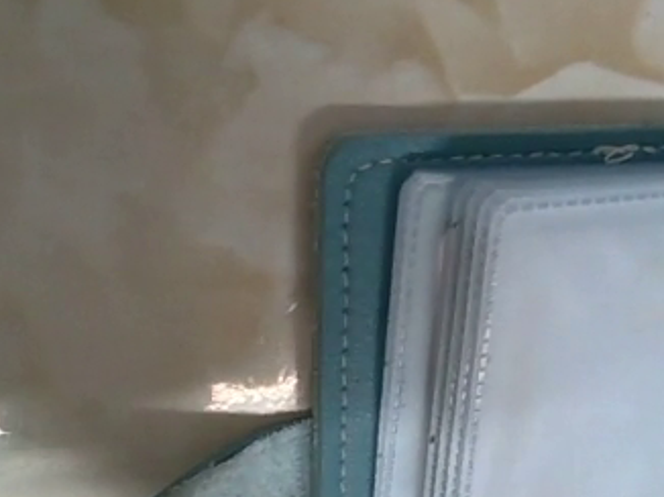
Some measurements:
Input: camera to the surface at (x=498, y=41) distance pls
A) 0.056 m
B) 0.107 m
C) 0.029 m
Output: B
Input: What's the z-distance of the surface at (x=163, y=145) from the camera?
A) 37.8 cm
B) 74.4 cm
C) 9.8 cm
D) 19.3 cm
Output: C
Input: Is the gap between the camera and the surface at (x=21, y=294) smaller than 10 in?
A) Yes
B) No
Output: A
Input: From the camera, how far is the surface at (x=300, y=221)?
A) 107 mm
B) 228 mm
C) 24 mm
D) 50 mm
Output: A
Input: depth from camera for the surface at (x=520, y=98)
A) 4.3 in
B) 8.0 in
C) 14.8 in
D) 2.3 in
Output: A
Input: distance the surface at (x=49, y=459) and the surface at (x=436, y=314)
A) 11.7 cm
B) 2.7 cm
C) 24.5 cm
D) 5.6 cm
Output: D
